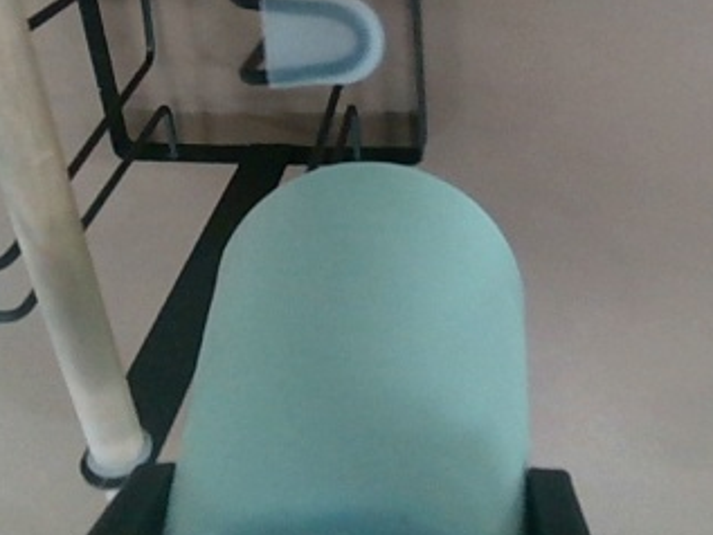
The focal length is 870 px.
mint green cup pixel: 349,416
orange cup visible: nope
